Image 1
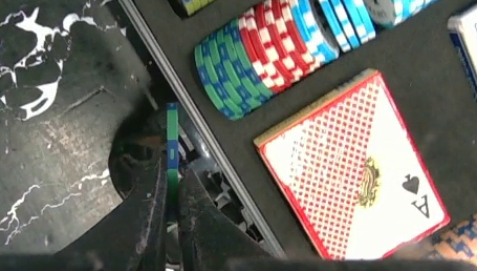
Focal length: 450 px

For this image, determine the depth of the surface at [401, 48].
221 mm.
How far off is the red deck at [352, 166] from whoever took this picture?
223 mm.
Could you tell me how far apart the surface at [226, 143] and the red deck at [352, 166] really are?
61 mm.
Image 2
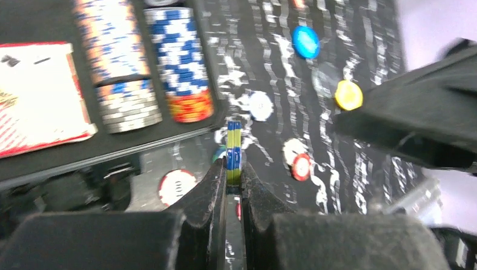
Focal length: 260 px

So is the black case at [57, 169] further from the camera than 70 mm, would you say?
Yep.
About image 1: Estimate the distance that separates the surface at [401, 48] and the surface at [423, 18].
17 mm.
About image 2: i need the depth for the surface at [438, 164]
183 mm.
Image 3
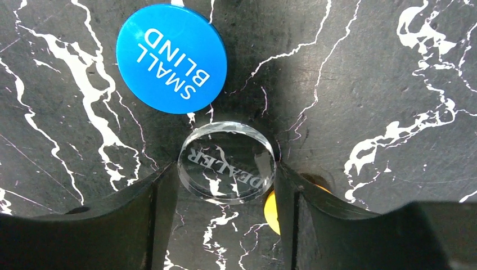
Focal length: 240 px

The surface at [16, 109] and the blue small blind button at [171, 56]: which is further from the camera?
The surface at [16, 109].
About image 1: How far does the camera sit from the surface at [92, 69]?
238 mm.
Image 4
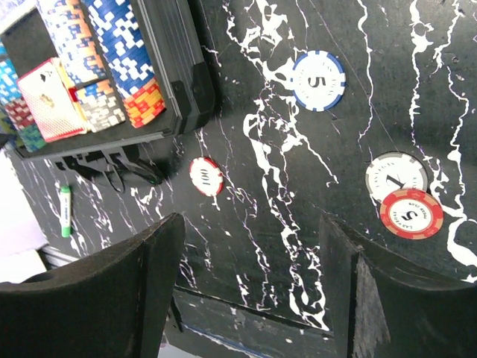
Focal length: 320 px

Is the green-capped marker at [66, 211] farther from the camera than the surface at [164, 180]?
Yep.
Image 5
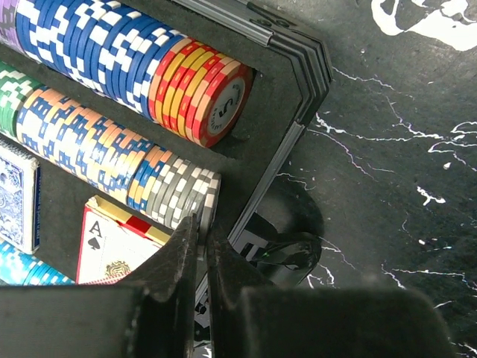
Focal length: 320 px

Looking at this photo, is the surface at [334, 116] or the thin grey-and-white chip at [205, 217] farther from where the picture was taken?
The surface at [334, 116].
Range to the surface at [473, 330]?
220 mm.
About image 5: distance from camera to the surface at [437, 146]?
170 mm.
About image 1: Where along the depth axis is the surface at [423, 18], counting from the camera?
220 mm.
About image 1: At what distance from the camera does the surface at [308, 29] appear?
196 mm.
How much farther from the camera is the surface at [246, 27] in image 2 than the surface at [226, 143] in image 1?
131 mm.
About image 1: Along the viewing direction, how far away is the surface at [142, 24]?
188 mm.
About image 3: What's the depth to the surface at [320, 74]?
118 mm.
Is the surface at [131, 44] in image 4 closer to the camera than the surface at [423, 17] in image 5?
Nope.
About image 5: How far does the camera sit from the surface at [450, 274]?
204 mm.
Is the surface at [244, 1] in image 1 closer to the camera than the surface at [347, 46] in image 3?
Nope.
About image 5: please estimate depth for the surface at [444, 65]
152 mm.
